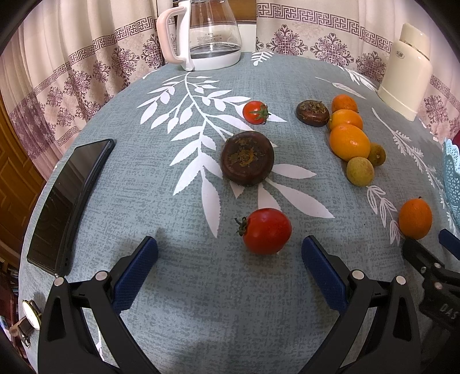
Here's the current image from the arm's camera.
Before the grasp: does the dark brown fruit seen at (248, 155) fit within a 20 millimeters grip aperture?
no

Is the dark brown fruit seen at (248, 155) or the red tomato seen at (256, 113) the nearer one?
the dark brown fruit

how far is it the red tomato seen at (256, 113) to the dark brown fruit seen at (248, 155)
7.1 centimeters

